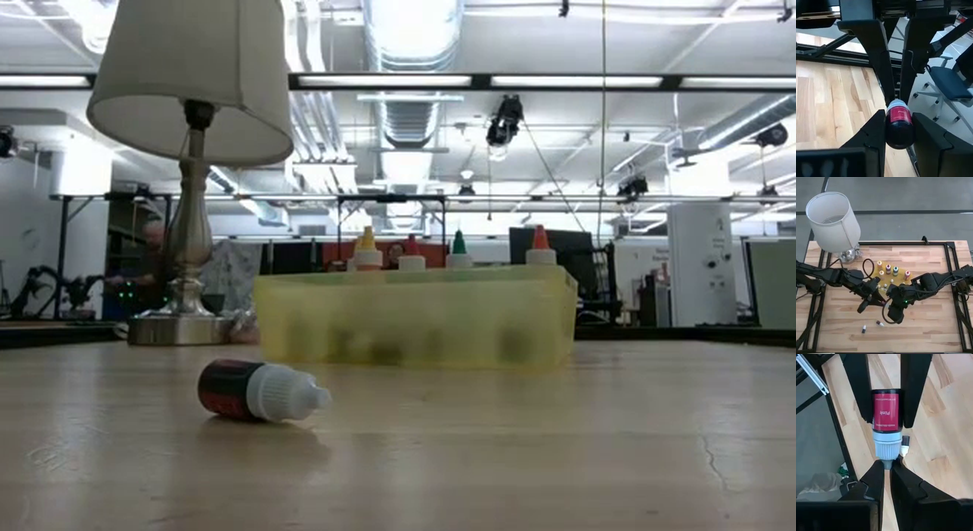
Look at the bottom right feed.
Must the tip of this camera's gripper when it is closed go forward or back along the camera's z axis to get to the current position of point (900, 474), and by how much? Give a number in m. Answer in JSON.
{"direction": "back", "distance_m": 0.024}

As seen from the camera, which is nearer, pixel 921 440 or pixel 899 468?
pixel 899 468

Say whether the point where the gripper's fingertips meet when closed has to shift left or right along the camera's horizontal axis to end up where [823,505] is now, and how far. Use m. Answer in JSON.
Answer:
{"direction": "left", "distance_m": 0.016}

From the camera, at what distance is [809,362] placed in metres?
0.48

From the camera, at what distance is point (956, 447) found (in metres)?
0.35

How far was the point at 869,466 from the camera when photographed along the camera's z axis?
42.2 cm

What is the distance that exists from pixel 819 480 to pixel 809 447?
64.8 centimetres

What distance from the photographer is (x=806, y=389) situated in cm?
172.6

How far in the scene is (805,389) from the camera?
5.687 ft

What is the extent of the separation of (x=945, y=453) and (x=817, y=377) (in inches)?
16.73

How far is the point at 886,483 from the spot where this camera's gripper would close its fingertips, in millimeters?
302

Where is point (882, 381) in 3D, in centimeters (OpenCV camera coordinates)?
(-0.5, -16.6, 43.1)

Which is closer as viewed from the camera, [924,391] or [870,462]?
[924,391]

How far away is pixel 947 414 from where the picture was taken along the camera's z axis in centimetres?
36.3

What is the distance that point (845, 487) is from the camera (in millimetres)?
382

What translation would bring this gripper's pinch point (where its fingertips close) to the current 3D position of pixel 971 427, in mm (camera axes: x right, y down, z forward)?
(177, -49, 234)

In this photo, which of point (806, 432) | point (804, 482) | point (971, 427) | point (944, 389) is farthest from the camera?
point (806, 432)

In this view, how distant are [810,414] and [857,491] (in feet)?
5.99

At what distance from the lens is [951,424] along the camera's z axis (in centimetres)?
35.8

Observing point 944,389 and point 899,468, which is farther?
point 944,389

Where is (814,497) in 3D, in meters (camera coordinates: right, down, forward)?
(-0.498, 0.395, 1.106)

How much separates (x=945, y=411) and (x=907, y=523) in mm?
333

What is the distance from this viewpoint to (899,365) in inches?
16.40

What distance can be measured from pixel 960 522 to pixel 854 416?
0.44 m

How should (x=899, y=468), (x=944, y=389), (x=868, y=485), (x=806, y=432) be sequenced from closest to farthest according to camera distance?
(x=868, y=485) < (x=899, y=468) < (x=944, y=389) < (x=806, y=432)

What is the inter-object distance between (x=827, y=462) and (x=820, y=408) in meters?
0.57

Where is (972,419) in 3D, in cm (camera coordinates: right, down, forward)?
(18.3, -4.9, 34.4)
